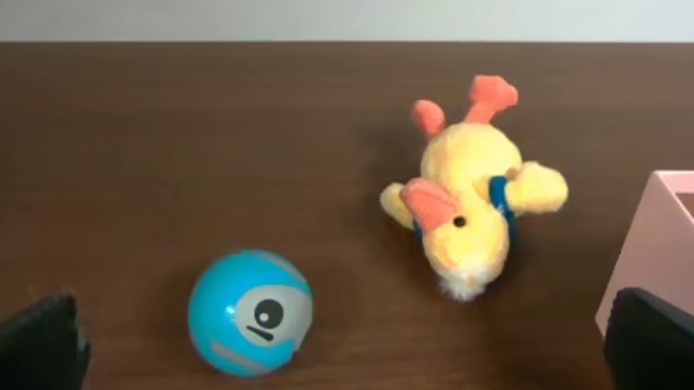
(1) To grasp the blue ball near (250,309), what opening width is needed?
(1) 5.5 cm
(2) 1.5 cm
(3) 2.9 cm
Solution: (1)
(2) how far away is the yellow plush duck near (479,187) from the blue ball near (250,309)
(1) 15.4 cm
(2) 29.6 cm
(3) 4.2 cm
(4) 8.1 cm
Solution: (1)
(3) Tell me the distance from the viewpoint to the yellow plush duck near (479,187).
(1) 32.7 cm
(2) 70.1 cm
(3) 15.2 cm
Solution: (1)
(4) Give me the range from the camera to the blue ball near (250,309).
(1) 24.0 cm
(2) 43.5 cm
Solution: (1)
